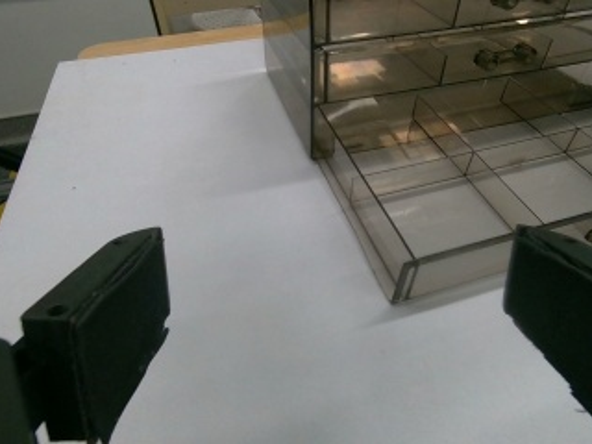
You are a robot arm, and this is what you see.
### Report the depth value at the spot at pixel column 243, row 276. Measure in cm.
19.4 centimeters

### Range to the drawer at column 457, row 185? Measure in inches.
9.2 inches

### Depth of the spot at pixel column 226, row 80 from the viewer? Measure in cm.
32.9 centimeters

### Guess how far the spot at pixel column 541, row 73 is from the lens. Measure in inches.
10.0 inches

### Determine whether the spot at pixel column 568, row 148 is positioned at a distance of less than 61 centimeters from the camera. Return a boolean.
True

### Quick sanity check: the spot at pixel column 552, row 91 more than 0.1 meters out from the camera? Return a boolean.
True

